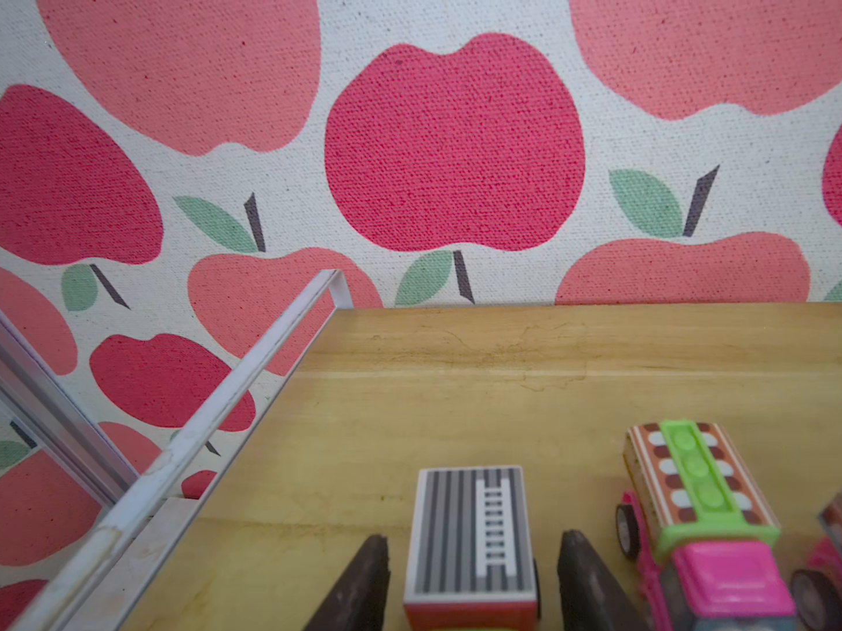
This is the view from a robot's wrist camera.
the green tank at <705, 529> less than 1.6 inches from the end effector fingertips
no
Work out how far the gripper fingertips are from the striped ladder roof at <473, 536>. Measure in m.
That's about 0.014 metres.
